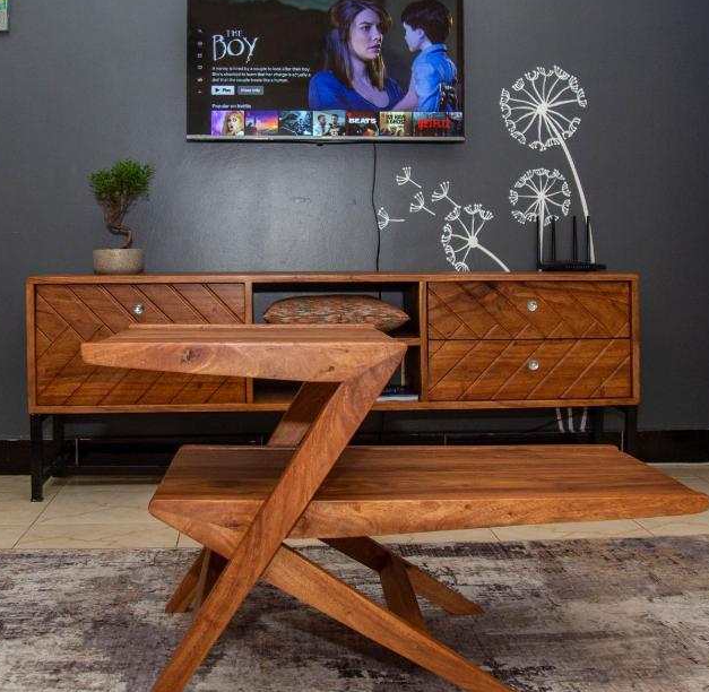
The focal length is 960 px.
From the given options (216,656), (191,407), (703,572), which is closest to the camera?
(216,656)

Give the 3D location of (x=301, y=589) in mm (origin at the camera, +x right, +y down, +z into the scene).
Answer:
(-82, 376, 1505)

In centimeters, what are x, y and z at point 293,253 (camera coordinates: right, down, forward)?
(-22, -33, 349)

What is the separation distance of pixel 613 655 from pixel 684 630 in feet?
0.69

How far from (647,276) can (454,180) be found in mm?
806

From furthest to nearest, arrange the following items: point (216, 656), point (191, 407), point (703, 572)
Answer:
point (191, 407) > point (703, 572) > point (216, 656)

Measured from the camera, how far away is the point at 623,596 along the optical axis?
211cm

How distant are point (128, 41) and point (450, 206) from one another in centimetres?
129

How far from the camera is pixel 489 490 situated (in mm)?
1563

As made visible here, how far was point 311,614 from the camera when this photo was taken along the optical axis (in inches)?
79.5

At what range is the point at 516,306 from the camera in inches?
120

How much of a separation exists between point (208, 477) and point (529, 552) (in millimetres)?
1050

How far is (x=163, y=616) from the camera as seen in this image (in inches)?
78.9

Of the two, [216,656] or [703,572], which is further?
[703,572]

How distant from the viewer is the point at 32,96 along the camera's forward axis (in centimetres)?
342

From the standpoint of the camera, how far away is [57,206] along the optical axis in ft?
11.3

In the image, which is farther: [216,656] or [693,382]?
[693,382]

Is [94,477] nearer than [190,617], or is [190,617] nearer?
[190,617]

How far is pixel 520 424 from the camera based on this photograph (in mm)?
3564

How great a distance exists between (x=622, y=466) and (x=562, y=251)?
1.86m

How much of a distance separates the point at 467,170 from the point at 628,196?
0.61m

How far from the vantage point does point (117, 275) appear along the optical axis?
307 centimetres

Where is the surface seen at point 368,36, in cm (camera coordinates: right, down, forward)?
(5, -109, 337)
